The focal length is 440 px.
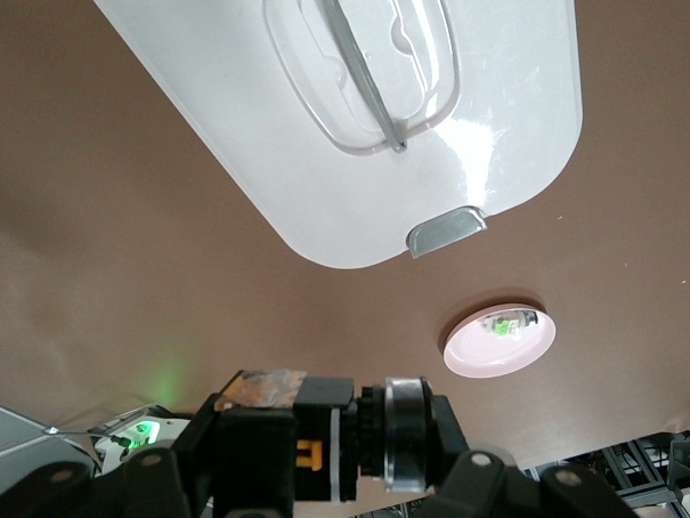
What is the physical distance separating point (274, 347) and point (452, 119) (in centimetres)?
48.6

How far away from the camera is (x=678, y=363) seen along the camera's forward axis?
2.767ft

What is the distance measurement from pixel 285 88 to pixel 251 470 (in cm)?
21.7

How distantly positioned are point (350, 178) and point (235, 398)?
0.206 metres

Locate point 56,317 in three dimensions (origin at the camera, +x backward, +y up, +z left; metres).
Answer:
(-0.590, -0.078, 0.382)

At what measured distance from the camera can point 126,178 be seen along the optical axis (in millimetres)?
462

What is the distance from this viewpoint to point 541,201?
0.535 metres

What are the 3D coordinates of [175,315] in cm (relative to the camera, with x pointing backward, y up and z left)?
(-60.9, -7.7, 23.2)

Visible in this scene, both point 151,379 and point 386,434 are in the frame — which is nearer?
point 386,434

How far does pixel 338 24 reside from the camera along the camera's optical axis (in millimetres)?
235

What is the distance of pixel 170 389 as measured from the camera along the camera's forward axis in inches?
28.61

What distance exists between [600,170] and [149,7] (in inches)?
19.34

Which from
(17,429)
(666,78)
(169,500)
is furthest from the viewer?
(17,429)

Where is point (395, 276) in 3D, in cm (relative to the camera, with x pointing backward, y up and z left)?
(-60.1, -2.4, -6.9)

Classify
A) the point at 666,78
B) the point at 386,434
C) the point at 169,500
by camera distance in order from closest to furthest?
the point at 169,500 < the point at 386,434 < the point at 666,78

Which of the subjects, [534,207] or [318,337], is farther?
[318,337]

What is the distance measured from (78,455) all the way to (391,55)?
91.5cm

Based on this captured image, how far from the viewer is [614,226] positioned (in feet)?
1.888

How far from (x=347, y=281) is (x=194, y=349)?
0.260 m

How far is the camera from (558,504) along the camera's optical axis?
0.315 ft

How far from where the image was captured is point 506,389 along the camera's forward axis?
2.759 ft

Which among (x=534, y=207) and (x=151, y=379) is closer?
(x=534, y=207)

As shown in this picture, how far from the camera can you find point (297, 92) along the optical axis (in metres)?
0.269
